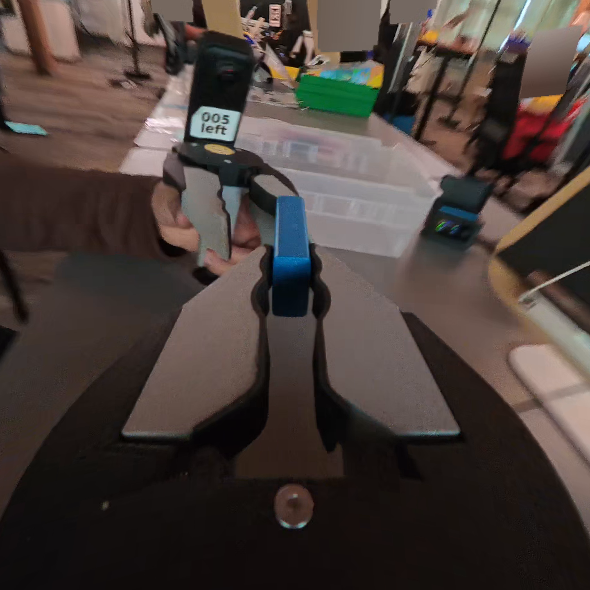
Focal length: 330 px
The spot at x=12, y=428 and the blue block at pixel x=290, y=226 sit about nine inches from each other.
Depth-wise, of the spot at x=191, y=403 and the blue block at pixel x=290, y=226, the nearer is the spot at x=191, y=403.
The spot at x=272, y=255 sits five inches from the camera.
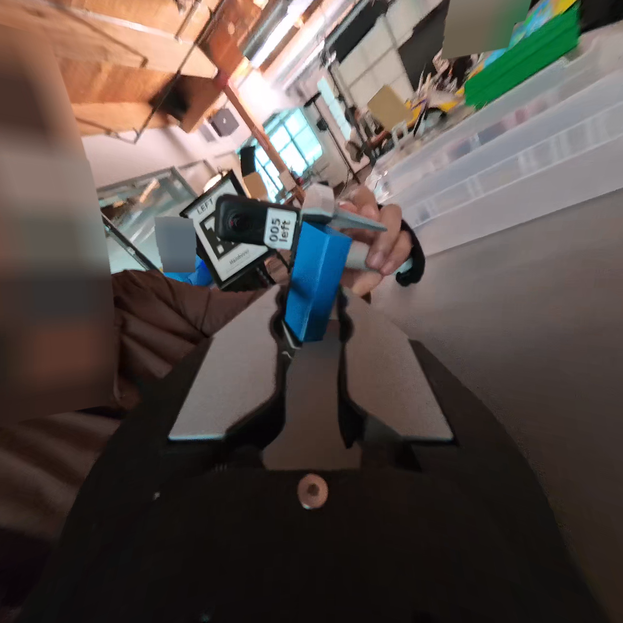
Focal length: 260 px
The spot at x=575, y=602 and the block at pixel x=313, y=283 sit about five inches from each other.
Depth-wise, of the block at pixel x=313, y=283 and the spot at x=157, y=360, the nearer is the block at pixel x=313, y=283.
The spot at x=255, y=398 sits three inches from the camera.
